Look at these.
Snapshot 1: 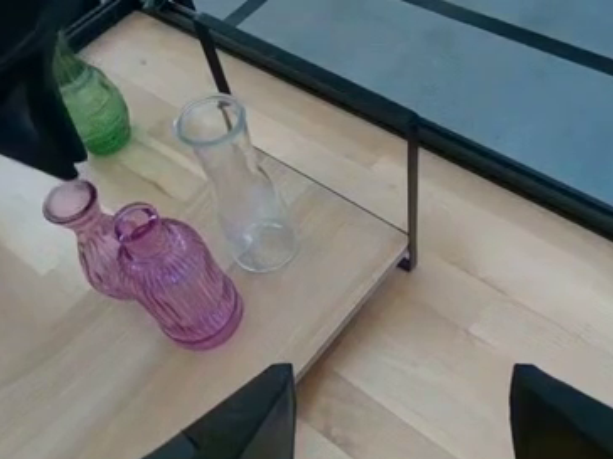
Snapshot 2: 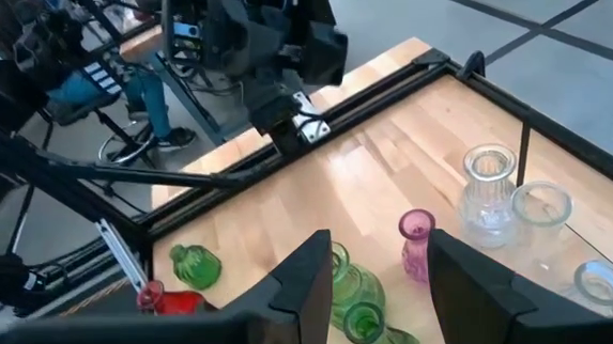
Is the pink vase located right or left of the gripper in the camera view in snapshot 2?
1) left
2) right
2)
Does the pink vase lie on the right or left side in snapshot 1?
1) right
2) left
2)
